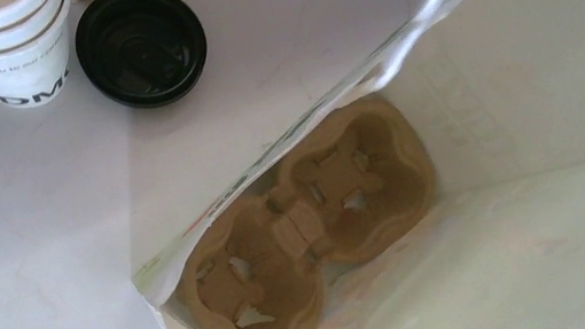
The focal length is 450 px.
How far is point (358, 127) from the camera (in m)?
0.334
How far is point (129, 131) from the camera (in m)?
0.331
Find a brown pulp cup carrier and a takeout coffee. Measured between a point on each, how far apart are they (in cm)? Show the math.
Brown pulp cup carrier: at (305, 240), depth ≈ 32.3 cm
Takeout coffee: at (141, 45), depth ≈ 33.1 cm
Offset in the image plane ≈ 18.7 cm
Depth offset = 33.1 − 32.3 = 0.8 cm
Total distance = √(offset in the image plane² + depth offset²) = √(18.7² + 0.8²) = 18.7 cm
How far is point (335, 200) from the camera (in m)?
0.364
